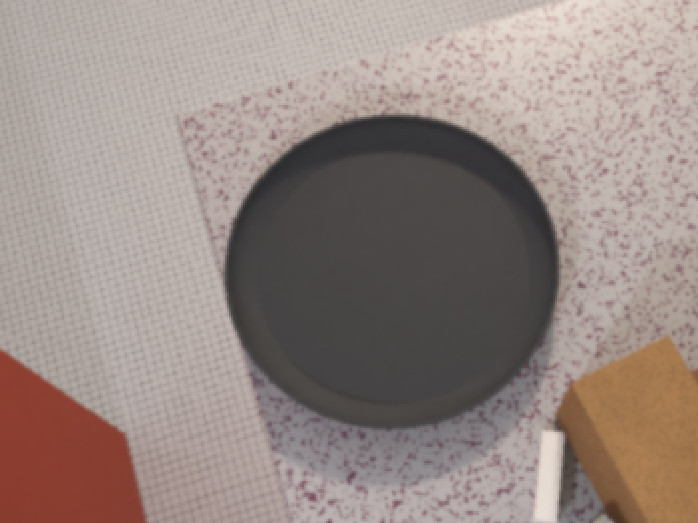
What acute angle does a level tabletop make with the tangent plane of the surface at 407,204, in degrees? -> 0
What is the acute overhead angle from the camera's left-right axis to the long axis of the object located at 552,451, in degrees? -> 81
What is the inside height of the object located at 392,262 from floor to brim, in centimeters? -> 2
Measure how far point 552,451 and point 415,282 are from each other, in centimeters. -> 17
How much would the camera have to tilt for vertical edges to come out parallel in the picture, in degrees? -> 69
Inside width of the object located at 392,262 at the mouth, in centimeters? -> 25
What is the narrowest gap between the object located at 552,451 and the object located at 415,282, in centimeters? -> 4
